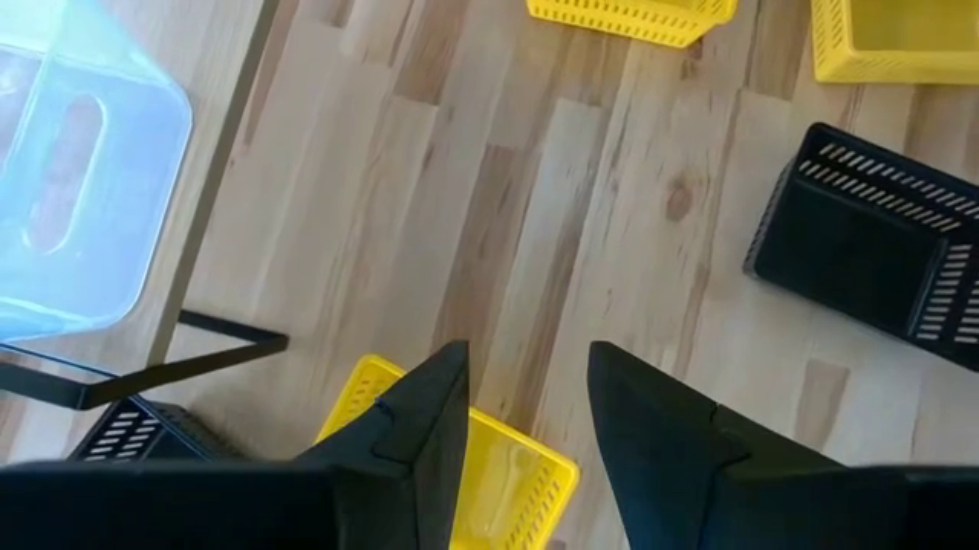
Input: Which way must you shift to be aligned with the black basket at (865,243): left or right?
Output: Right
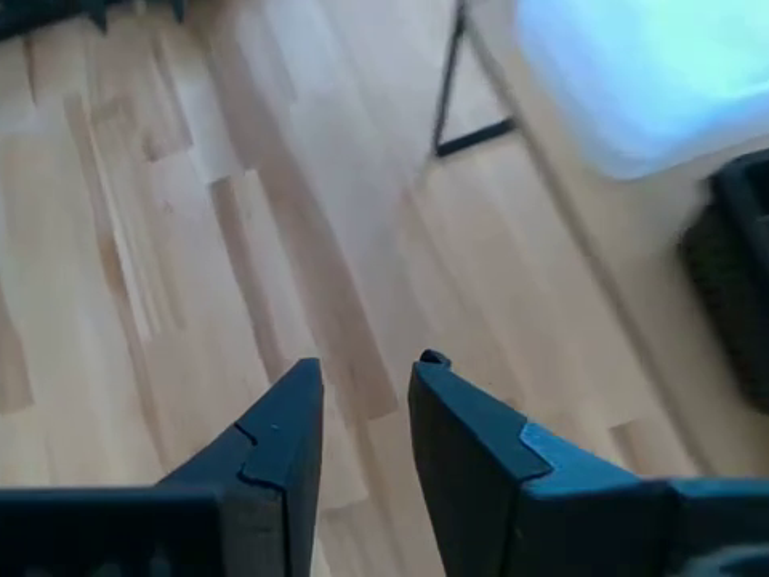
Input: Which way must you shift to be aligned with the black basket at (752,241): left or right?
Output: Right
